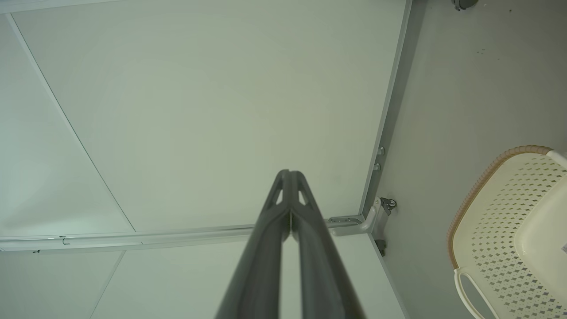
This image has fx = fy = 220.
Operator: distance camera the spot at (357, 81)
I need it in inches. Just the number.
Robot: 30.1
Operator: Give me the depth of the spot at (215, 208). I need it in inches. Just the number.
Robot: 40.9
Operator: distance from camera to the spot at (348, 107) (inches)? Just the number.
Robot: 32.2
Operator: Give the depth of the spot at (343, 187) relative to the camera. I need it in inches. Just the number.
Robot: 40.6
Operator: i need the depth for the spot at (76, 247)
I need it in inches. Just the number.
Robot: 39.6
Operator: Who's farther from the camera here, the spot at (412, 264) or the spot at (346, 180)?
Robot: spot at (346, 180)
